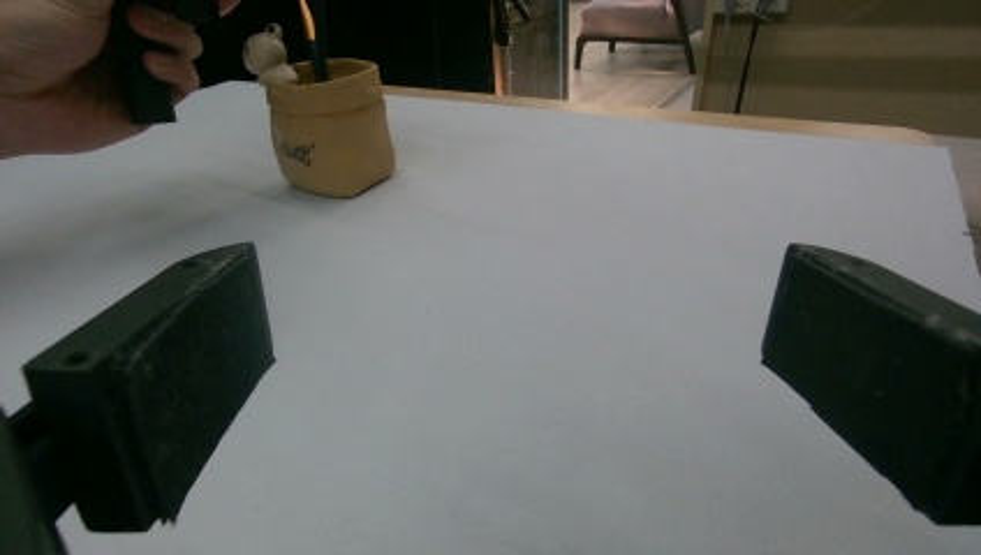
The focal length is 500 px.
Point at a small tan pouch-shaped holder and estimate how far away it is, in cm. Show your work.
Location: (332, 139)
Edge pixels: (274, 139), (386, 118)
Size in the image = sqrt((386 - 274)^2 + (139 - 118)^2) = 114 px
True size: about 7.5 cm
Depth = focal length * true size / size in the image = 500 * 7.5 / 114 = 32.9 cm
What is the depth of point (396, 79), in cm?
147.4
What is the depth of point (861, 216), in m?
0.267
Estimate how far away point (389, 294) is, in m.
0.247
